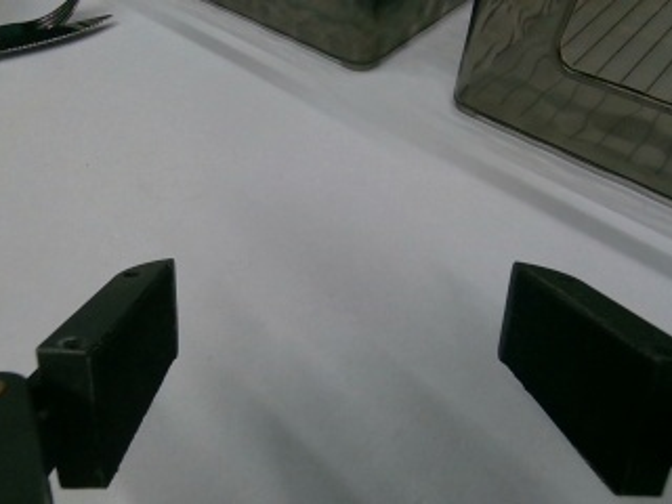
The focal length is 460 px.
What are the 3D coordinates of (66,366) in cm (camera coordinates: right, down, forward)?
(-3.7, 1.6, 5.9)

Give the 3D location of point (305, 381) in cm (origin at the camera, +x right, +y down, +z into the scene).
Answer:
(-0.9, 3.6, 12.6)

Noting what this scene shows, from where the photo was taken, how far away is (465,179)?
173mm

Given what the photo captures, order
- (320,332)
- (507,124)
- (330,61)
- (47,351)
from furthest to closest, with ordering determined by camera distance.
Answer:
(330,61) → (507,124) → (320,332) → (47,351)

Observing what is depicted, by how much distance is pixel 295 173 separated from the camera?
0.573 ft

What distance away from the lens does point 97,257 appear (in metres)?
0.151

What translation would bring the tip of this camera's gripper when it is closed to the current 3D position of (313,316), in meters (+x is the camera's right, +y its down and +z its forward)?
(-0.005, 0.013, 0.026)

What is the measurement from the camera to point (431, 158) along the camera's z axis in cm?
17.9

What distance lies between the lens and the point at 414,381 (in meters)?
0.127

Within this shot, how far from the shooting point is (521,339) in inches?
3.67

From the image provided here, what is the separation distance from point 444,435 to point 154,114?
17.2 cm

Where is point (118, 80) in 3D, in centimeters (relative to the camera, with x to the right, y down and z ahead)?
(-10.6, -8.3, 21.3)

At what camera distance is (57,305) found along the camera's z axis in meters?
0.139

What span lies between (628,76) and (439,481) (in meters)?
0.191

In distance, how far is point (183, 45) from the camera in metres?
0.230

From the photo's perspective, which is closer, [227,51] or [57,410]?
[57,410]

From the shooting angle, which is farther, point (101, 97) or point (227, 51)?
point (227, 51)

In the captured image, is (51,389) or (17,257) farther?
(17,257)

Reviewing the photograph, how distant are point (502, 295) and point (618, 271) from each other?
0.038 metres

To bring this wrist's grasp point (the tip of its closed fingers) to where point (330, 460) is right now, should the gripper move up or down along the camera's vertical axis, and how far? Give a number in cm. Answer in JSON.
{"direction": "down", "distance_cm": 4.6}

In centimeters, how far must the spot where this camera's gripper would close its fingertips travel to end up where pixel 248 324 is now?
3.8

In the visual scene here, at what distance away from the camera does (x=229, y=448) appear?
0.115 metres

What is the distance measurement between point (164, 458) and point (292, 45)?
0.196 metres

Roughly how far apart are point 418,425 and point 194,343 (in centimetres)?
6.7

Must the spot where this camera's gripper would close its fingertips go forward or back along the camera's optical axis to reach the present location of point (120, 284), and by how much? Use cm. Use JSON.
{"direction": "back", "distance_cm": 3.4}

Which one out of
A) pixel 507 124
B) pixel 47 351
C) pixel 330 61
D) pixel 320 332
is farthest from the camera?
pixel 330 61

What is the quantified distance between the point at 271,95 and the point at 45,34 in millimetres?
139
